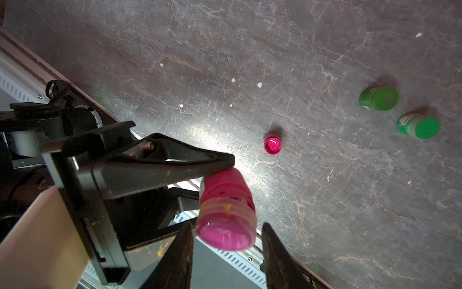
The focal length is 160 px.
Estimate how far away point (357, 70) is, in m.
0.267
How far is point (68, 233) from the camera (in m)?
0.095
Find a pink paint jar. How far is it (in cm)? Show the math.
Pixel: (225, 192)
Opposite edges: (199, 206), (255, 211)
Size in the image = √((255 − 199)² + (211 − 206)²) = 56 px
Physical size ≈ 3.3 cm
Depth = focal length × physical size / size in the image = 160 × 3.3 / 56 = 9.4 cm
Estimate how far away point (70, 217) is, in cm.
9.9
